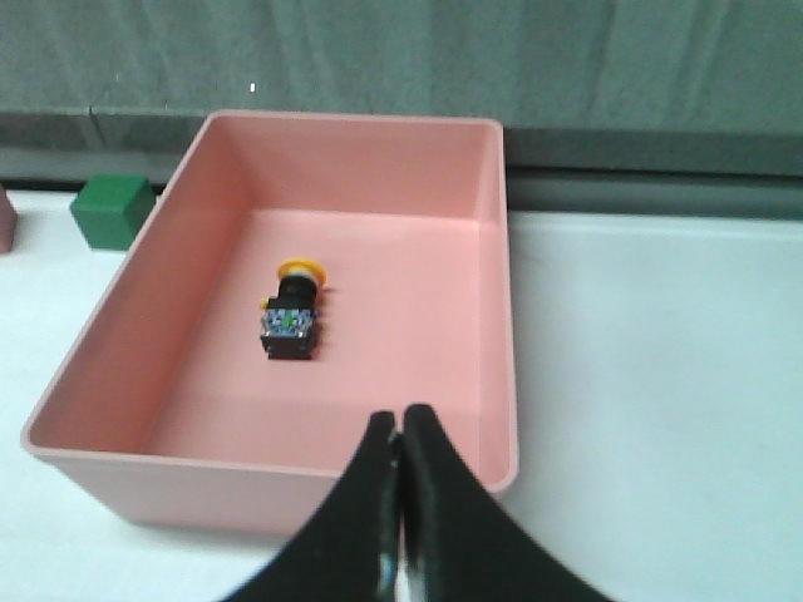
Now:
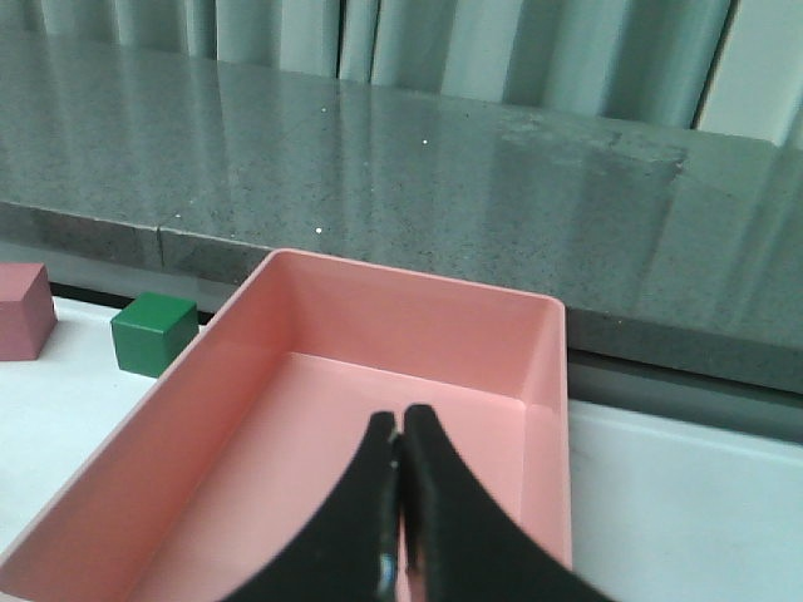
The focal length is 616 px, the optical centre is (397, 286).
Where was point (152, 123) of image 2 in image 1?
out of view
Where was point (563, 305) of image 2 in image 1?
[502, 126]
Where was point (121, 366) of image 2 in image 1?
[91, 247]
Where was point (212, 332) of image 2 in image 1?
[167, 205]
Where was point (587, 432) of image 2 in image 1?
[536, 241]
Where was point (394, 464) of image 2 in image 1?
on the gripper
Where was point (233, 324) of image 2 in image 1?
[187, 193]
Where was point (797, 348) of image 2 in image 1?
[721, 131]
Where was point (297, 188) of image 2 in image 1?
[224, 44]
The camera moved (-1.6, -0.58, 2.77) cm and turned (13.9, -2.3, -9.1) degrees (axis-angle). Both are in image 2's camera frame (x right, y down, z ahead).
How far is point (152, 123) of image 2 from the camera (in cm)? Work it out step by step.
Same point in image 1: out of view, so can't triangulate
Estimated depth: about 77.7 cm
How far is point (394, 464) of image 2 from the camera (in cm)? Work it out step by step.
Same point in image 1: it moves with the camera, so can't triangulate
Estimated depth: about 9.1 cm
